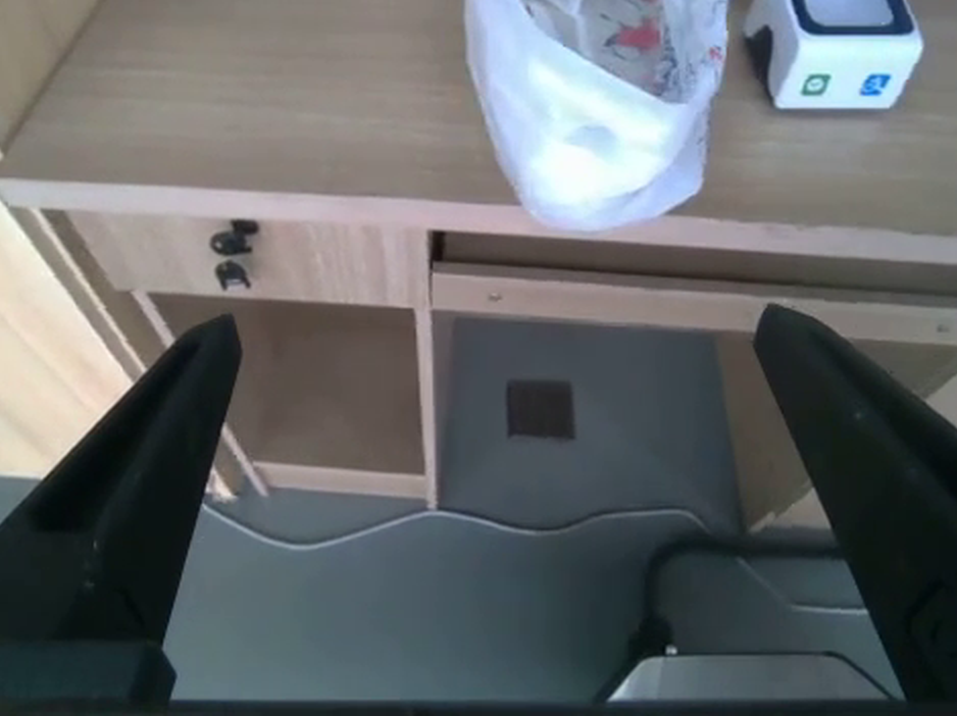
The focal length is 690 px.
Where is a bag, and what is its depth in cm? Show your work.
Pixel: (596, 84)
Opposite edges: (482, 107), (711, 107)
Size in pixels = 711 - 482 = 229 px
Real size: about 13.8 cm
Depth = focal length * real size / size in pixels = 690 * 13.8 / 229 = 41.6 cm
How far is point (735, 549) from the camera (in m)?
1.075
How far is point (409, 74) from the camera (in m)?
0.565
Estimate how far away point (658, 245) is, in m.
0.546
